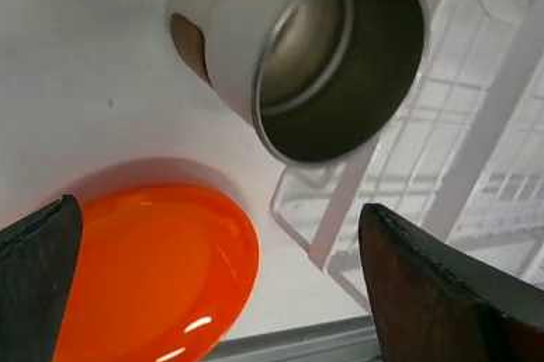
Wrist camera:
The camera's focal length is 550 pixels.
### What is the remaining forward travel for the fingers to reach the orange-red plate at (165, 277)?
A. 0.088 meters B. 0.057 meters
B.

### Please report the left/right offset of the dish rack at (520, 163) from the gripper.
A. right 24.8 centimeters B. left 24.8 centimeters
A.

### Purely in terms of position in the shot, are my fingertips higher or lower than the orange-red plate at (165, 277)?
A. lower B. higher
B.

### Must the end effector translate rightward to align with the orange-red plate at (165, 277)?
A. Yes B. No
B.

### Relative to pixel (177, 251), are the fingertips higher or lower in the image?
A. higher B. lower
A.

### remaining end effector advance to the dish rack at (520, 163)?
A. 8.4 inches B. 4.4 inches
A.

